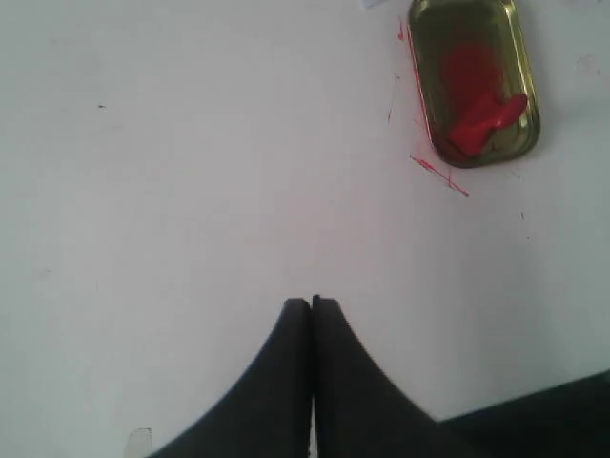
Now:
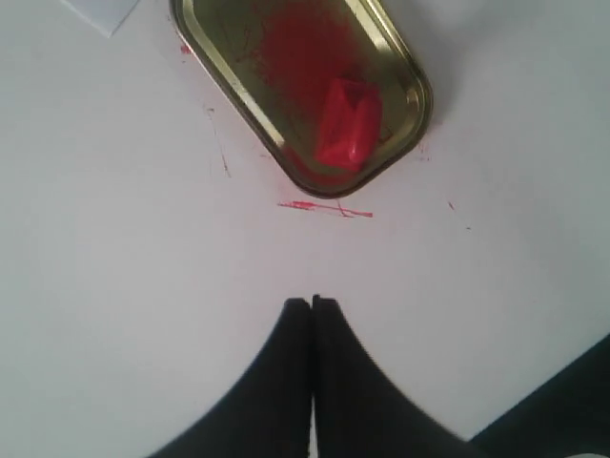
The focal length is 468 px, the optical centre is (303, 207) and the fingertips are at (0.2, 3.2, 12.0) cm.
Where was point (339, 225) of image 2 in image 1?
[441, 192]
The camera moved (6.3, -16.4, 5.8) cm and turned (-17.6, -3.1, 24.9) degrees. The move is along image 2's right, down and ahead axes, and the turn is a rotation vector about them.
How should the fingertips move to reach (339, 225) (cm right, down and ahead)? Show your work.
In image 1: (441, 192)
Lens distortion: small
With the camera's turn undone = (441, 192) rotated by (17.6, 3.1, -24.9) degrees = (427, -25)
Parallax in y = -25 - 225 = -250 px
Pixels from centre = -25 - 207 = -232 px
Depth = (focal length · move down - pixels from centre · move ahead) / parallax = (468 · (-16.4) - (-232) · 5.8) / (-250) = (-7675.2 - (-1345.6)) / (-250) = -6329.6 / (-250) = 25.3 cm
Right of the camera = (x - centre x) · depth / focal length = (339 - 303) · 25.3 / 468 = 1.9 cm
Down from the camera = (y - centre y) · depth / focal length = (225 - 207) · 25.3 / 468 = 1.0 cm
Offset = (right, down, depth) - fingertips = (1.9, 1.0, 25.3) - (0.2, 3.2, 12.0) = (1.7, -2.2, 13.3) cm
Between the fingers? no
